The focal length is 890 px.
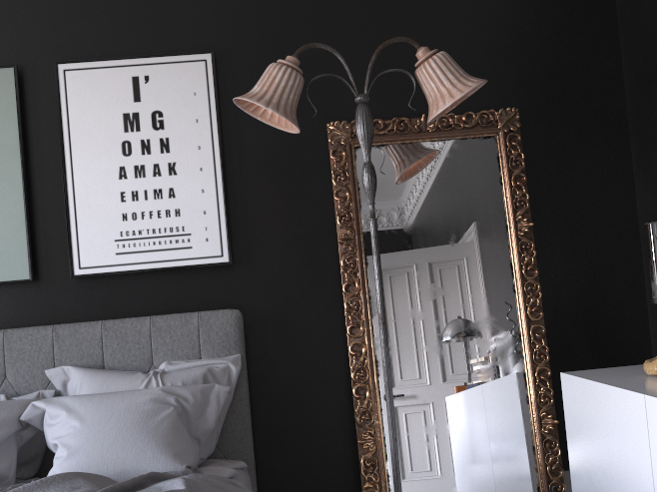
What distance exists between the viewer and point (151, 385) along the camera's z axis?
402 centimetres

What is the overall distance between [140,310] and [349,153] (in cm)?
131

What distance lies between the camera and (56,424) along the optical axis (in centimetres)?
373

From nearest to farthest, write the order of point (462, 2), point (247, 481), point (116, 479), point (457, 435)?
1. point (116, 479)
2. point (247, 481)
3. point (457, 435)
4. point (462, 2)

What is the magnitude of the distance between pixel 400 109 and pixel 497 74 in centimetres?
54

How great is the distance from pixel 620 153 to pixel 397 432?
1845 mm

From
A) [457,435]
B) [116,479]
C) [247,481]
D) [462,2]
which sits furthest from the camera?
[462,2]

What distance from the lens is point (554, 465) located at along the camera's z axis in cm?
426

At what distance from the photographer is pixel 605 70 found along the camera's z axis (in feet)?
15.1

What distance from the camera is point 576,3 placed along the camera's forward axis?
462 centimetres

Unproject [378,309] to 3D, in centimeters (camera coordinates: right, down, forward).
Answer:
(22, 27, 379)

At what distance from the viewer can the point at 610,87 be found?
4.60 m

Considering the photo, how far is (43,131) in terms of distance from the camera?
4.43 metres

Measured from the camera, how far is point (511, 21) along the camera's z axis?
15.1 ft

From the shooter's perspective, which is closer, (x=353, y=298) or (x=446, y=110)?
(x=446, y=110)

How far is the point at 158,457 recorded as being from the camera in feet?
11.7

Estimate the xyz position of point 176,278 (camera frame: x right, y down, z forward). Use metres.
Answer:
(-0.76, 0.16, 4.42)

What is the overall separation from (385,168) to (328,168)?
29 centimetres

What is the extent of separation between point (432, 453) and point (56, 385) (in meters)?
1.82

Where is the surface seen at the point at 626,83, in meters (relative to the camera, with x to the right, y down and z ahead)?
(1.54, -0.84, 4.58)

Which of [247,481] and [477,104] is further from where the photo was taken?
[477,104]

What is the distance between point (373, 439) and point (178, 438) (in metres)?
1.03
